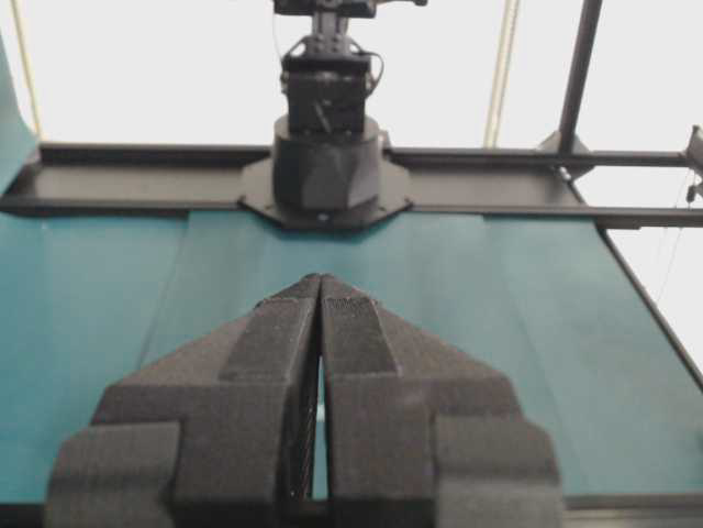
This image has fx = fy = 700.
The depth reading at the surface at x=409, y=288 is 61.2cm.
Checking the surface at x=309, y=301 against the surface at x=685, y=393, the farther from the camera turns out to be the surface at x=685, y=393.
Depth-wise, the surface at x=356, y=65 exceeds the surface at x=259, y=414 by 57.0cm.
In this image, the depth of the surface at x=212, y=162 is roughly 82.2cm.
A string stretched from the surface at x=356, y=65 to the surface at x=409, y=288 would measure 22.0cm.
